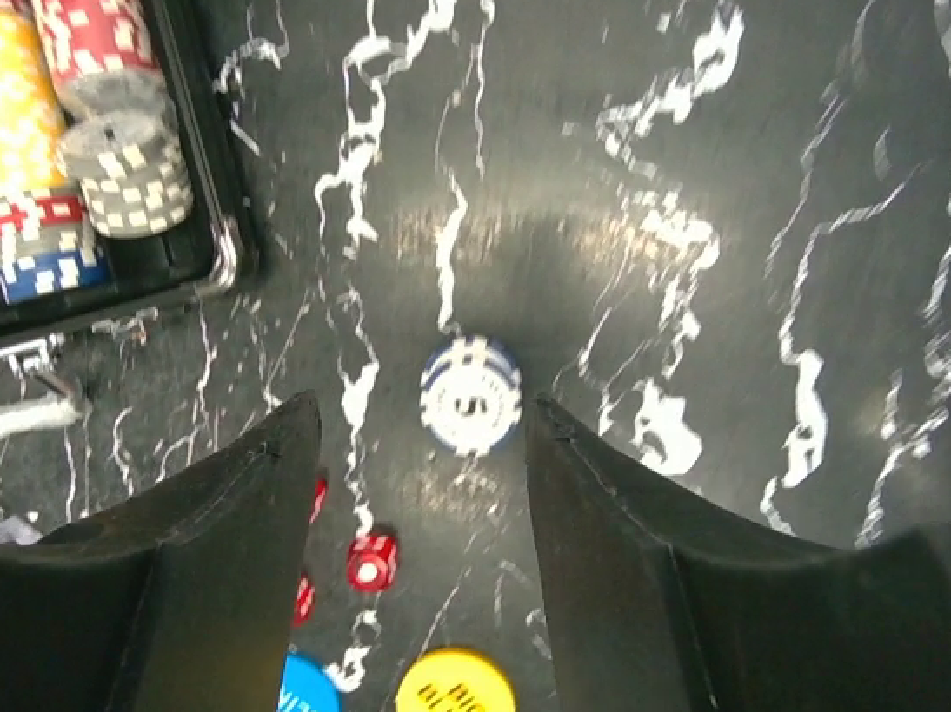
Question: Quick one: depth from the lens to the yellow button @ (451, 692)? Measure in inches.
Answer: It's about 11 in away.

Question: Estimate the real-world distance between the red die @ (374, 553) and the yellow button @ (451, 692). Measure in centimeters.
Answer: The distance is about 7 cm.

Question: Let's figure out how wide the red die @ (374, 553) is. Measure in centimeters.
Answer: Around 2 cm, I'd say.

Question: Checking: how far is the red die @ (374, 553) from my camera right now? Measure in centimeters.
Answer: Approximately 28 cm.

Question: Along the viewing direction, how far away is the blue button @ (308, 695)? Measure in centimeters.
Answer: Maybe 30 cm.

